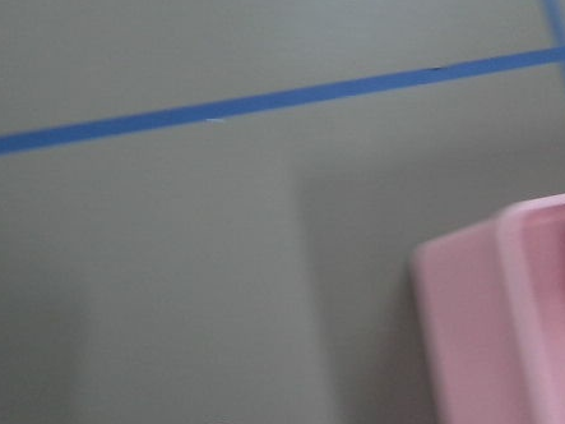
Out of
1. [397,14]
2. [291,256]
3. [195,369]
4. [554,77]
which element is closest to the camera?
[195,369]

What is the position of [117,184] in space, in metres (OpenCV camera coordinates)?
(-0.091, -0.015, 0.327)

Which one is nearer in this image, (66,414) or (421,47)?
(66,414)

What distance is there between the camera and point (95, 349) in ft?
1.03

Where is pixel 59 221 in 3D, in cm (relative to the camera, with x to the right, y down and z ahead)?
(-12.0, 0.5, 31.6)

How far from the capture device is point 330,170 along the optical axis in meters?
0.36

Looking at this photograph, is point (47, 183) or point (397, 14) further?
point (397, 14)

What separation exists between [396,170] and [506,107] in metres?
0.10

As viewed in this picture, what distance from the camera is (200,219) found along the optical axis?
338 millimetres

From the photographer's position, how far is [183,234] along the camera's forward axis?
13.18 inches

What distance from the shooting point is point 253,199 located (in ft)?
1.14

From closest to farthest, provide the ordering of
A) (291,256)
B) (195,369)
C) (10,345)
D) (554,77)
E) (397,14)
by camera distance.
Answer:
1. (10,345)
2. (195,369)
3. (291,256)
4. (397,14)
5. (554,77)

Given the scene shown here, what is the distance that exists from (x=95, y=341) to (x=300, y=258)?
123 millimetres

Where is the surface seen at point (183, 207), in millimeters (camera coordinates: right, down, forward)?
(-57, -3, 336)

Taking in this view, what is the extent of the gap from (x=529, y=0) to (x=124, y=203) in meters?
0.32

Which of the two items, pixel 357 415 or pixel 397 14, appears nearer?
pixel 357 415

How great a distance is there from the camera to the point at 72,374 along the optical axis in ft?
1.02

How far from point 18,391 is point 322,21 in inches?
10.85

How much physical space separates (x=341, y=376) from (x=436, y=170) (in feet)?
0.47

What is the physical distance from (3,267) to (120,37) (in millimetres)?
142

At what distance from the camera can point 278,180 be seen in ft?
1.16

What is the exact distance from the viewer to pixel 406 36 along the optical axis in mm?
392

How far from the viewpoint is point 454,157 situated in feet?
1.29
